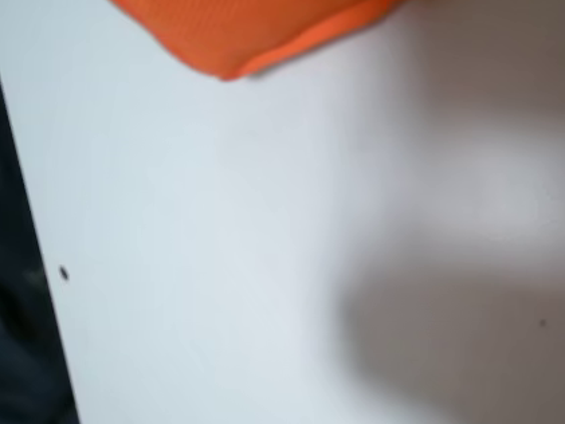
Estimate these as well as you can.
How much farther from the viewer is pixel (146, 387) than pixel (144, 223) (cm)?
About 4.5cm further away.
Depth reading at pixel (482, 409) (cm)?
Its depth is about 13.2cm.
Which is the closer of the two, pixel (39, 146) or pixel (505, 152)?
Pixel (505, 152) is closer to the camera.
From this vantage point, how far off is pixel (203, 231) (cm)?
Approximately 17.8cm.
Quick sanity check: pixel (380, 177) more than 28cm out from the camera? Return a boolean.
false
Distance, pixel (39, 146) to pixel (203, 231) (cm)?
Roughly 10.6cm.
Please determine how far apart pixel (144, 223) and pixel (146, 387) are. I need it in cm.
It comes to 9.9cm.
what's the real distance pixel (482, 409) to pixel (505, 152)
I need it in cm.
7.6cm
